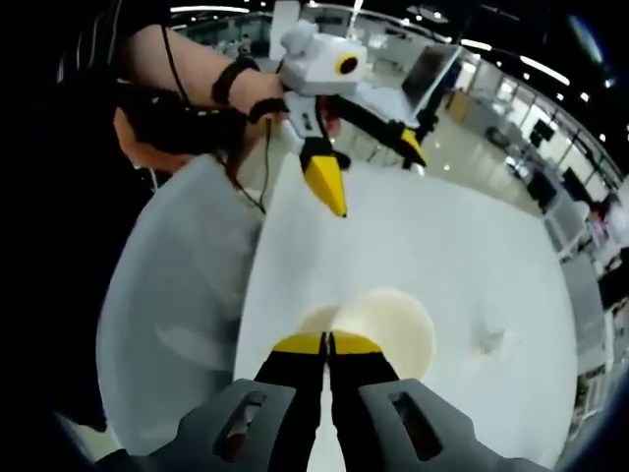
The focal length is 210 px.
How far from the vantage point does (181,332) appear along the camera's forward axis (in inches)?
8.68

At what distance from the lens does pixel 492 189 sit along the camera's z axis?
94.54 inches

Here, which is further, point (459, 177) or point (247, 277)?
point (459, 177)

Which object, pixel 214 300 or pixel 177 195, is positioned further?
pixel 214 300

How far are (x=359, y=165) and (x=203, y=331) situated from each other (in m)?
0.517

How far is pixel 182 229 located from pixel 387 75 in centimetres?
676.0

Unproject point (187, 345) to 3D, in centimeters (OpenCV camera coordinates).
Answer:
(-20.0, 15.4, 22.5)

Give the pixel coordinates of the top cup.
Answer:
(383,329)

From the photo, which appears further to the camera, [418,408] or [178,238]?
[178,238]

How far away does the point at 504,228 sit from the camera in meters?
0.509

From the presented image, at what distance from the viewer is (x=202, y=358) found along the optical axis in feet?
0.813

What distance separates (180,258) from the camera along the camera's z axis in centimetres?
23.0

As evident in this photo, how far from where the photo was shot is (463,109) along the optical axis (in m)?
3.343

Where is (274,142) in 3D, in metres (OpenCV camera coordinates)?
(-0.520, -1.006, 1.948)

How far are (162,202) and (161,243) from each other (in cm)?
5.2

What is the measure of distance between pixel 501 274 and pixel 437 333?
29.0cm

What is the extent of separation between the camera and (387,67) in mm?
4209

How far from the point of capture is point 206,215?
27.1 cm
